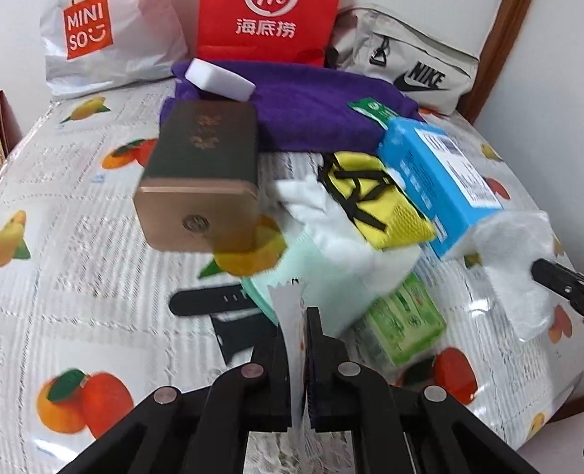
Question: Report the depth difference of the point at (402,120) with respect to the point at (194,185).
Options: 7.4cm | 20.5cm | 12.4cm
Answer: 12.4cm

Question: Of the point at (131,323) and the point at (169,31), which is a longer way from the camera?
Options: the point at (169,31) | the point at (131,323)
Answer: the point at (169,31)

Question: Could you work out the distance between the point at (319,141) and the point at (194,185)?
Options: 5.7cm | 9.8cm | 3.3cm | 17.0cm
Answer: 17.0cm

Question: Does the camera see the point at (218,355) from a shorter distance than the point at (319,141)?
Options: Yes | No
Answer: Yes

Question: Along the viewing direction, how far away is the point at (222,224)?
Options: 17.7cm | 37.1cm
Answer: 17.7cm

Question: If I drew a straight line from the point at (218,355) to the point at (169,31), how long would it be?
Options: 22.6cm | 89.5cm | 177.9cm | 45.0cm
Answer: 45.0cm

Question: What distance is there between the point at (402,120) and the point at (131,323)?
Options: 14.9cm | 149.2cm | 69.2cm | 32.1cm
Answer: 32.1cm

